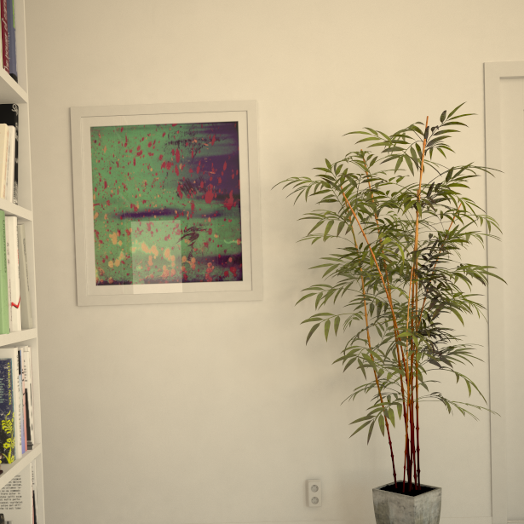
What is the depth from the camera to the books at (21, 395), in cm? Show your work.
Edges: (18, 350), (24, 452)
True size across the view ≈ 29.6 cm
Size in the image = √((24 − 18)² + (452 − 350)²) = 102 px
Focal length ≈ 760 px
Distance from the camera = focal length × true size ÷ size in the image = 760 × 29.6 ÷ 102 = 220.5 cm
